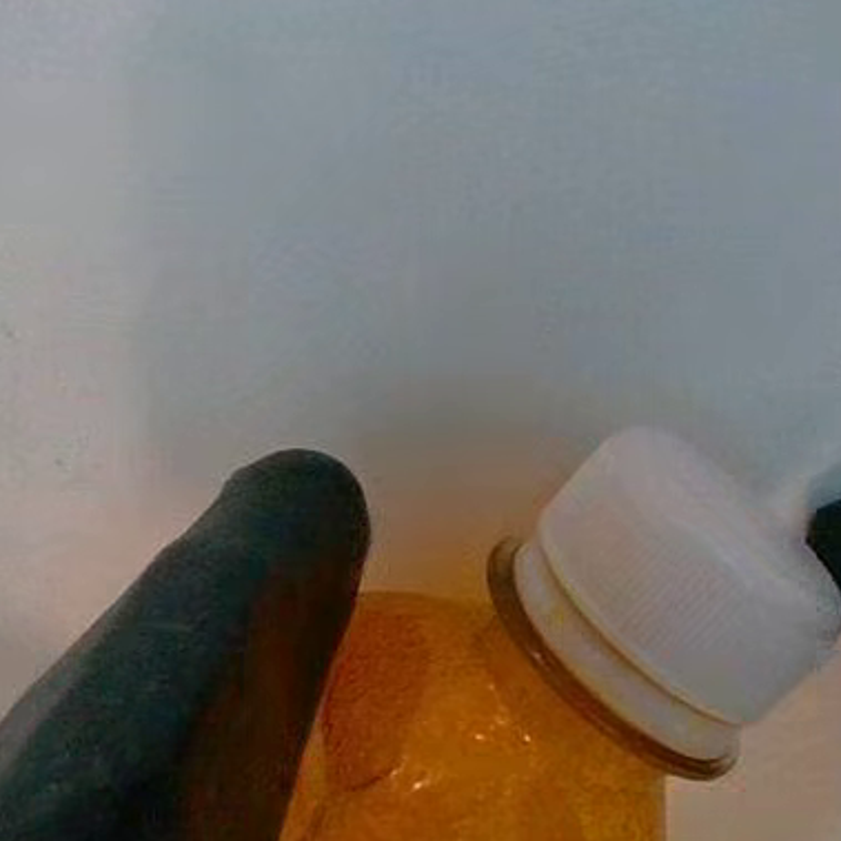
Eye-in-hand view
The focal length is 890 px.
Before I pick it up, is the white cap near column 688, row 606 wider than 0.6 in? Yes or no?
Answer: Yes.
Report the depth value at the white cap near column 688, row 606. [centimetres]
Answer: ~7.9 cm.
